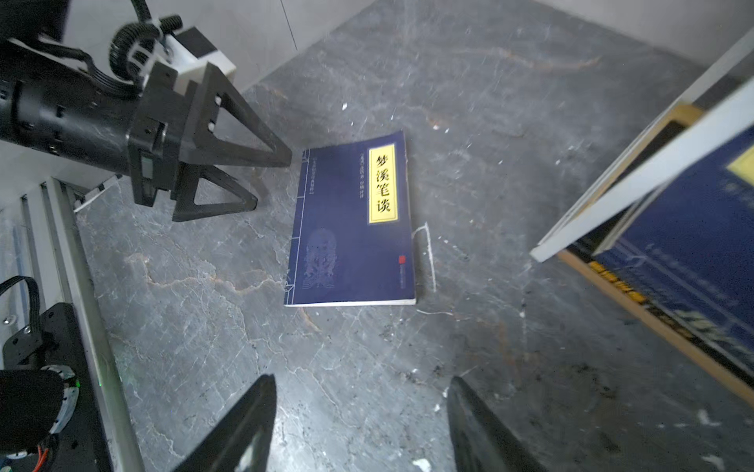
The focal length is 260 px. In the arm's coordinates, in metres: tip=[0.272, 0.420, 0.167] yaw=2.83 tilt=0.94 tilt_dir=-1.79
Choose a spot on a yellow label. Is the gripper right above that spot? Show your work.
Yellow label: at (383, 189)
Spot straight below the gripper: (380, 384)
Offset right in the picture ≈ 0.012 m
Offset up in the picture ≈ 0.178 m
Picture right, in the arm's axes = (cos(yaw), sin(yaw)) = (cos(2.83), sin(2.83)) = (-0.952, 0.307)
Picture up, in the arm's axes = (-sin(yaw), cos(yaw)) = (-0.307, -0.952)
Move = offset right × picture right + offset up × picture up = 0.012 × (-0.952, 0.307) + 0.178 × (-0.307, -0.952) = (-0.066, -0.166) m
Target = tip + move = (0.272, 0.420) + (-0.066, -0.166) = (0.206, 0.254) m
Distance to move = √((-0.066)² + (-0.166)²) = 0.179 m
Lined up (within 0.02 m)? 0.179 ≥ 0.02, so no
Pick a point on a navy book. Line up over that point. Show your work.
Navy book: at (352, 256)
Spot straight below the gripper: (380, 384)
Offset right in the picture ≈ -0.023 m
Offset up in the picture ≈ 0.108 m
Picture right, in the arm's axes = (cos(yaw), sin(yaw)) = (cos(2.83), sin(2.83)) = (-0.952, 0.307)
Picture up, in the arm's axes = (-sin(yaw), cos(yaw)) = (-0.307, -0.952)
Move = offset right × picture right + offset up × picture up = -0.023 × (-0.952, 0.307) + 0.108 × (-0.307, -0.952) = (-0.011, -0.110) m
Target = tip + move = (0.272, 0.420) + (-0.011, -0.110) = (0.261, 0.310) m
Distance to move = √((-0.011)² + (-0.110)²) = 0.111 m
Lined up already (within 0.02 m)? 0.111 ≥ 0.02, so no
